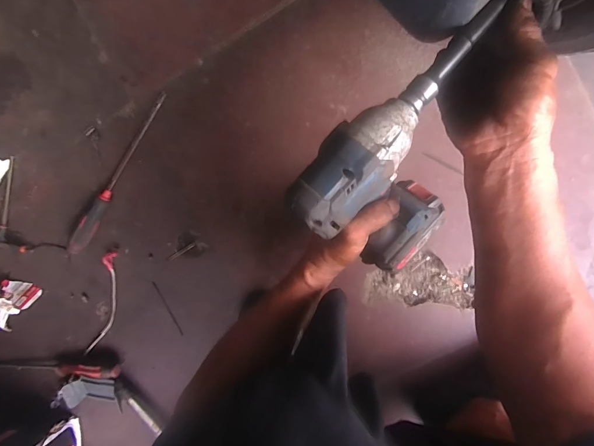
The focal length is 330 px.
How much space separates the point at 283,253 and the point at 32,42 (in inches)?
21.77

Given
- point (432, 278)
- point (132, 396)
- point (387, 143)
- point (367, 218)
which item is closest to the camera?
point (387, 143)

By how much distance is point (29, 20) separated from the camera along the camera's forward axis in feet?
1.802

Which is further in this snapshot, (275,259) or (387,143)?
(275,259)

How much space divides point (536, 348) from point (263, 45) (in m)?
0.507

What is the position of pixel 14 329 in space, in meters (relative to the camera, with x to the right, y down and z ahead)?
(-0.543, 0.205, 0.629)

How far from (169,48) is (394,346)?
61.1 cm

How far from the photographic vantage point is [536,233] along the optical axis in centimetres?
25.5

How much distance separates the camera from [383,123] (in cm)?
26.5

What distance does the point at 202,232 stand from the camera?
570 mm

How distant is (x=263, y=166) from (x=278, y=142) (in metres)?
0.047

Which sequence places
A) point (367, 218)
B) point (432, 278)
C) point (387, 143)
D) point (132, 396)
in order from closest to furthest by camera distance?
point (387, 143), point (367, 218), point (432, 278), point (132, 396)

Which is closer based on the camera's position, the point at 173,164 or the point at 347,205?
the point at 347,205

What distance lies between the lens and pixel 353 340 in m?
0.563

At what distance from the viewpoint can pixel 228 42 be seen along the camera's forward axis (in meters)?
0.526

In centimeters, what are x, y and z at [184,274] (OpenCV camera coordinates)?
(-19.9, 9.0, 58.1)

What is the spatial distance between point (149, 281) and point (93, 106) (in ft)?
1.027

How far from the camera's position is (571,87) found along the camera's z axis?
19.26 inches

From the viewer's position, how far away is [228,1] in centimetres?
51.4

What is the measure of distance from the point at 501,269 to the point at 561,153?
14.64 inches

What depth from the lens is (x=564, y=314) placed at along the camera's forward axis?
244 millimetres

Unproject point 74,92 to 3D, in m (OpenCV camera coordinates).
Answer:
(-0.374, -0.218, 0.549)

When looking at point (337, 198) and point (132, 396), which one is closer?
point (337, 198)
